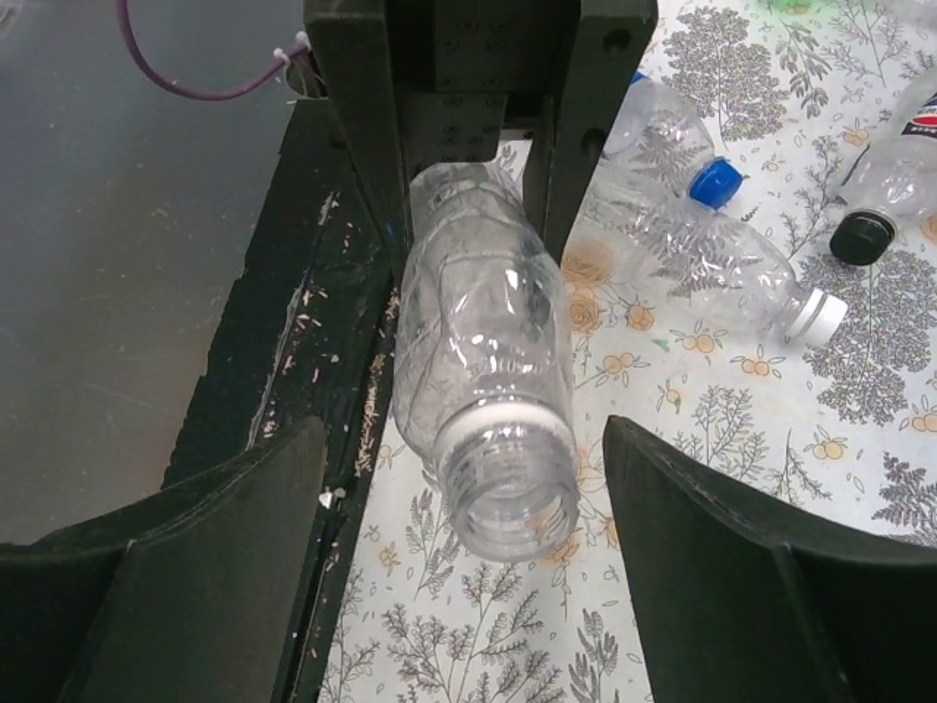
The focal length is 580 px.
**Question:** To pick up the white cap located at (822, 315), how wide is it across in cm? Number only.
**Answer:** 2.1

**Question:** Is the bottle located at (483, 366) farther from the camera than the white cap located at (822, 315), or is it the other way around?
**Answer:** white cap

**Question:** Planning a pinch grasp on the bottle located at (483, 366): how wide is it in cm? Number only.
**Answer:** 4.8

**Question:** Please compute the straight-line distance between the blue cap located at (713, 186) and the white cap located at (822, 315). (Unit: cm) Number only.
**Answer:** 10.8

